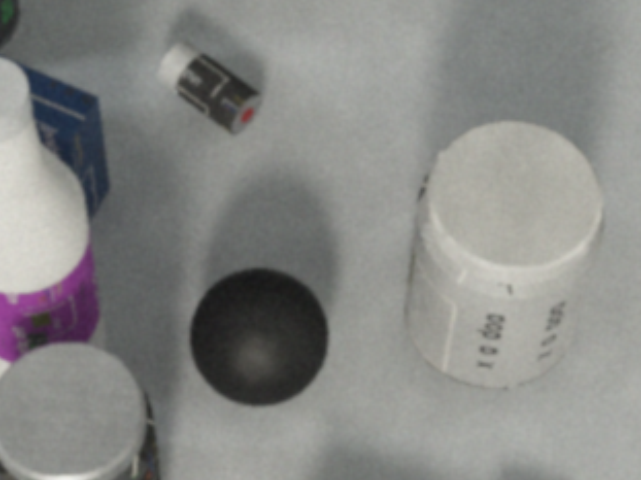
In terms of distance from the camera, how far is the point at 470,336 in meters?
0.973

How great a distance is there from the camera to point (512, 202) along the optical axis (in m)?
0.934

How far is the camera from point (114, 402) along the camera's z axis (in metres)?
0.888

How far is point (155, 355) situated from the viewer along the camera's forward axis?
103.0 cm

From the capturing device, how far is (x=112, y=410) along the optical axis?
886mm

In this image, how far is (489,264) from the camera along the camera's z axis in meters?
0.919

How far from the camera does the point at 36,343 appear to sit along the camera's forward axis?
37.78 inches
